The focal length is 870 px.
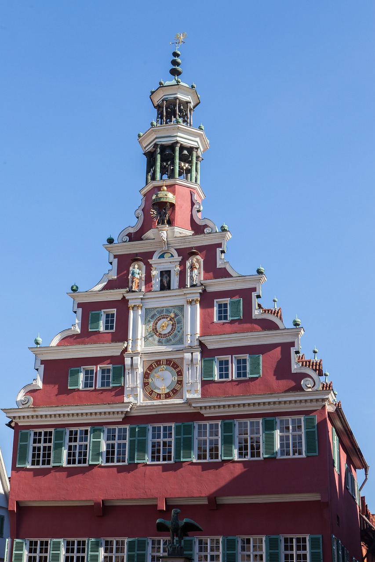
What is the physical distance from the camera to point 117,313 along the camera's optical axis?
39281mm

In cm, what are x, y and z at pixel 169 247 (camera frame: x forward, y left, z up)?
(3969, 82, 151)

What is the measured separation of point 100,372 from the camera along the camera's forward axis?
38406 mm

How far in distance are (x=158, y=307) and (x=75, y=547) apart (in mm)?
10736

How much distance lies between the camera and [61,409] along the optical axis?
124 ft

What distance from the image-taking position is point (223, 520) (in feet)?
114

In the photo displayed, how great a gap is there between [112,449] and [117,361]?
12.6ft

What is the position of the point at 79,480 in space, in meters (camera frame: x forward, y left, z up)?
(36.62, 4.51, -8.36)

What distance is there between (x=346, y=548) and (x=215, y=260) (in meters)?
13.8

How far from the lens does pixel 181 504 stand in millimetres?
35531

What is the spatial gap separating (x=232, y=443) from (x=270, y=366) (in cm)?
355

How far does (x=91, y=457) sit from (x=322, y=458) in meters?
9.70

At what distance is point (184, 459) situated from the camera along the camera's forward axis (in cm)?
3575

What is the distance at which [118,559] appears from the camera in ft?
116

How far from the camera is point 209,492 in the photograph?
35.0 metres

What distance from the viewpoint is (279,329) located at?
36.5 metres

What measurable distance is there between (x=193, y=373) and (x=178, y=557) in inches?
330

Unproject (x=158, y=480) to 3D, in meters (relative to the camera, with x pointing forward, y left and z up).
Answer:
(35.81, 1.17, -8.17)
